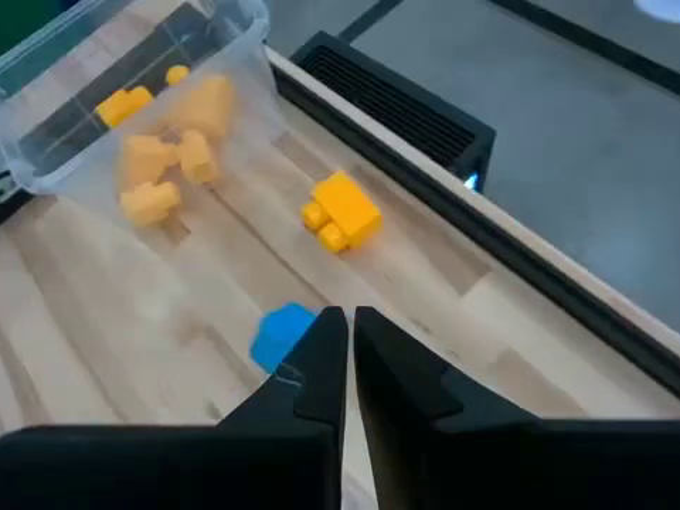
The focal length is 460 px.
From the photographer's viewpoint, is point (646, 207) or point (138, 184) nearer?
point (138, 184)

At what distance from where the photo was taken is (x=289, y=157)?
50.4cm

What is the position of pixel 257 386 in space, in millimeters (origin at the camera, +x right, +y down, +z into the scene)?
(-75, 118, 412)

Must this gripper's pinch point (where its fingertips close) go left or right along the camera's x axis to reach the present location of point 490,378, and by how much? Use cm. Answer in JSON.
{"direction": "right", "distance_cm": 11.8}

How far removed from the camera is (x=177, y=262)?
0.476 meters

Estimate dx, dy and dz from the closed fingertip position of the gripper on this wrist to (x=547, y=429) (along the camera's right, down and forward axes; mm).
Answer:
(12, -4, -73)

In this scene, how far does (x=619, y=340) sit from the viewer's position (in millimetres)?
371

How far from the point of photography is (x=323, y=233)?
43.2cm

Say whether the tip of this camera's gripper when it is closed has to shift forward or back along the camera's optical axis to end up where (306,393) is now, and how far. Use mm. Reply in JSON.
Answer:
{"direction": "back", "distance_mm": 45}

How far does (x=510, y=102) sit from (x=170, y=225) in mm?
1305

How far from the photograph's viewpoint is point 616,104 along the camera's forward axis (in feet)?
4.664

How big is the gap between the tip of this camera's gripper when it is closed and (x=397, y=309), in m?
0.315

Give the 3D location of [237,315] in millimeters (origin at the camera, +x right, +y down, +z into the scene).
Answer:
(-100, 58, 442)

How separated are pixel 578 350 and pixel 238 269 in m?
0.311

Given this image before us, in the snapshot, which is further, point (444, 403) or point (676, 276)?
point (676, 276)

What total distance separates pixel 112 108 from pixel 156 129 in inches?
5.69

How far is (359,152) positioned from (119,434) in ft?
1.546

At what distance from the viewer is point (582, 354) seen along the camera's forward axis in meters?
0.380

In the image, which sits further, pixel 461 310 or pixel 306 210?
pixel 306 210

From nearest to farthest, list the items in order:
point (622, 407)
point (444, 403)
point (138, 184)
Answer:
point (444, 403) < point (622, 407) < point (138, 184)

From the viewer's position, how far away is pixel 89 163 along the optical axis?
1.196 feet

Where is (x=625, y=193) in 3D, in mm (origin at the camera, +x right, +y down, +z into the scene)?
(783, -170, 1307)

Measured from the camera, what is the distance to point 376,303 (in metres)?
0.425

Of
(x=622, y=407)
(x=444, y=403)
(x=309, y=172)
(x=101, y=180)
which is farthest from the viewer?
(x=309, y=172)

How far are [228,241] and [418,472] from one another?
0.434m

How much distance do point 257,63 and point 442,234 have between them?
0.761ft

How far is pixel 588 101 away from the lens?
4.734ft
